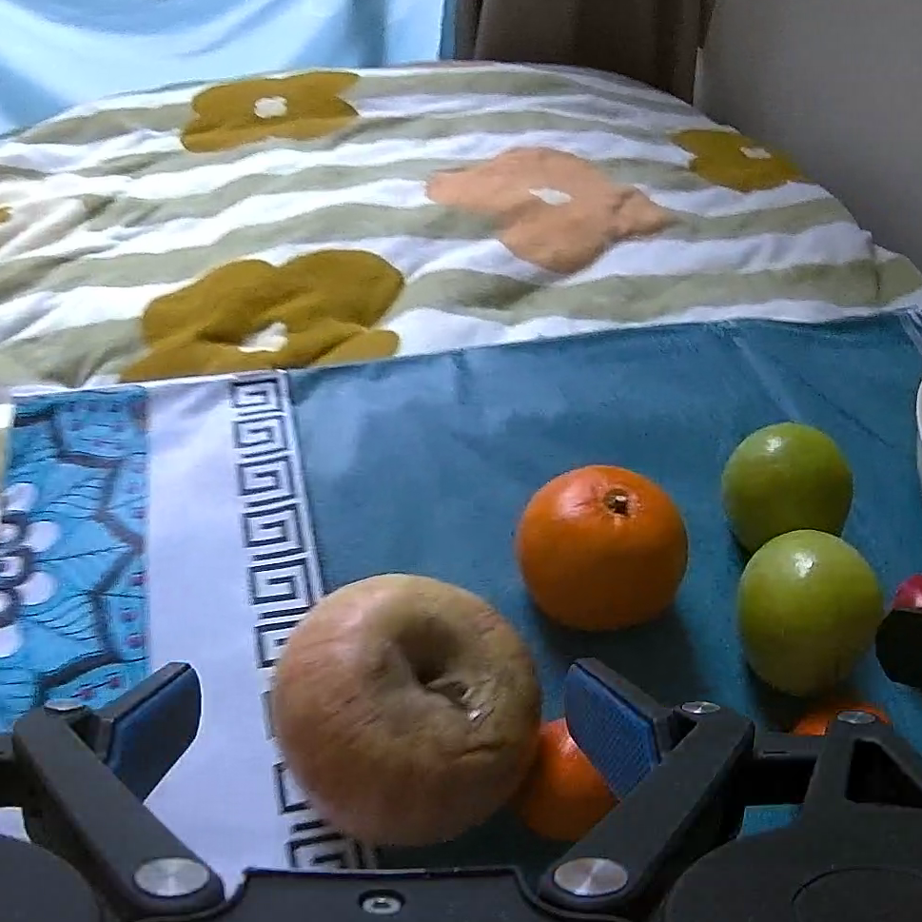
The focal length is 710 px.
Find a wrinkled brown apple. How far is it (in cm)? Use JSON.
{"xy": [406, 700], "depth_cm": 16.0}
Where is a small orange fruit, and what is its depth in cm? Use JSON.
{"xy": [602, 545], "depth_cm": 21.0}
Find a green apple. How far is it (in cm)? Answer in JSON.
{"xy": [809, 598], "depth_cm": 19.2}
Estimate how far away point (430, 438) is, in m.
0.29
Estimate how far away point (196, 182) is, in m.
0.82
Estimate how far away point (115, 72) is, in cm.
115.5
